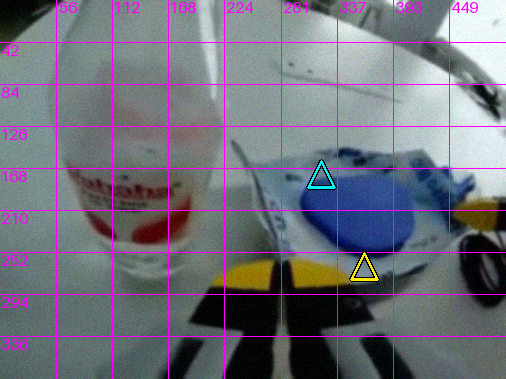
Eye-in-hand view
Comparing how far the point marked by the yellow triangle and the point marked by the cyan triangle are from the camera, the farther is the point marked by the cyan triangle.
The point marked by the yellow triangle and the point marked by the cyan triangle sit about 0.09 m from each other.
